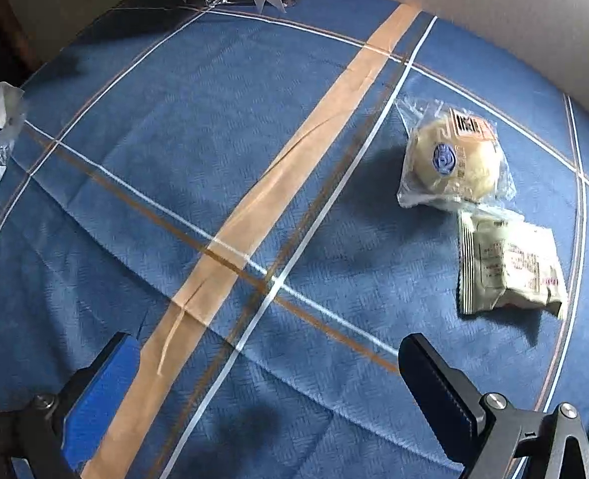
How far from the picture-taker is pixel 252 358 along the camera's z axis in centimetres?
14.7

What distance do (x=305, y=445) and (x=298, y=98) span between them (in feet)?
0.736

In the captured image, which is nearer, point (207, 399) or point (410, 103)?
point (207, 399)

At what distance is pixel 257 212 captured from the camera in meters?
0.178

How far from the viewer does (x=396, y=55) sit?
0.242 meters

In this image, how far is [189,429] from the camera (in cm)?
13.2

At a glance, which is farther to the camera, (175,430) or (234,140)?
(234,140)

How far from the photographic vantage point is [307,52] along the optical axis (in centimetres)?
23.9

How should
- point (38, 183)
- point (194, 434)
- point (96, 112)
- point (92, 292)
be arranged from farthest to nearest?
point (96, 112), point (38, 183), point (92, 292), point (194, 434)

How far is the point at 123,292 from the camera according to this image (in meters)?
0.159

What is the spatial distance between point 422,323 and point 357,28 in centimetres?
28.1

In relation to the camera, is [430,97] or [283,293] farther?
[430,97]

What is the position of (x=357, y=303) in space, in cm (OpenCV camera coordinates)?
(3.3, 3.4, 15.8)

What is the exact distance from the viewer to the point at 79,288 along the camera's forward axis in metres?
0.159

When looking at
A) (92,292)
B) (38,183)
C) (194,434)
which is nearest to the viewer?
(194,434)

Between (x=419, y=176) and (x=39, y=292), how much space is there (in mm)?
250

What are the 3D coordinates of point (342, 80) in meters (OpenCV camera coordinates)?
(0.041, -0.127, 0.224)

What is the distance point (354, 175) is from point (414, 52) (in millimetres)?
173

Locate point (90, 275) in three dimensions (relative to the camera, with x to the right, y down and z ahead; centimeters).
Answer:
(-12.6, 2.2, 16.2)

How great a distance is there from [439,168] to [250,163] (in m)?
0.114

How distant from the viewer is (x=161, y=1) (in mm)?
303

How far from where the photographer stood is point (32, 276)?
16.1 centimetres

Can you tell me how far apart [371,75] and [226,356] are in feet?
0.769
